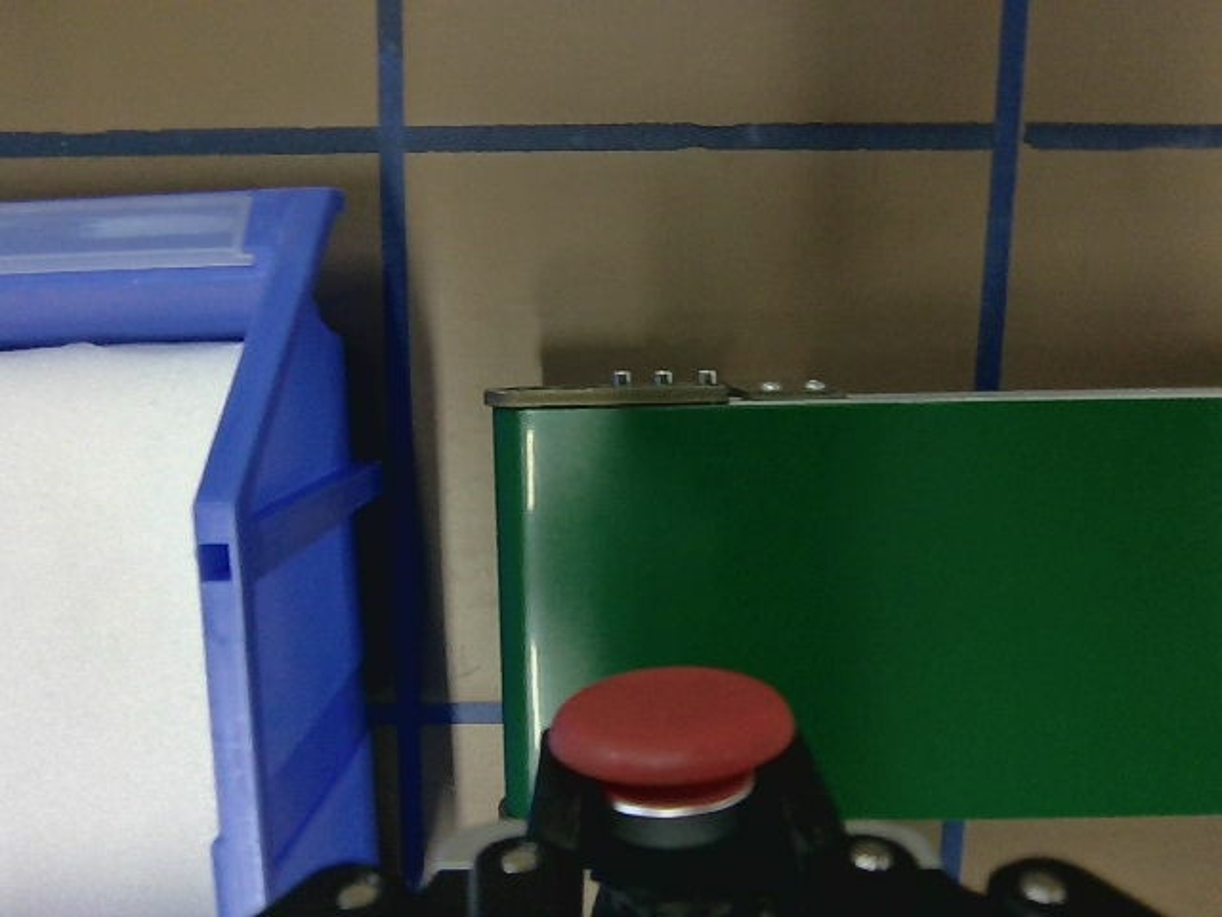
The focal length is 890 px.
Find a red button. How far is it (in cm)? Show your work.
Position in the image: (680, 730)
Edge pixels: (550, 744), (794, 724)
Size in pixels = sqrt((794 - 550)^2 + (744 - 724)^2) = 245 px
Actual size: about 4.0 cm
Depth = focal length * actual size / size in pixels = 890 * 4.0 / 245 = 14.5 cm
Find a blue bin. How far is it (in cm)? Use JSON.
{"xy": [176, 266], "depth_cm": 29.3}
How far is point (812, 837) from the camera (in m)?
0.120
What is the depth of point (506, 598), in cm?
30.8
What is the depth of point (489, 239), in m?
0.352
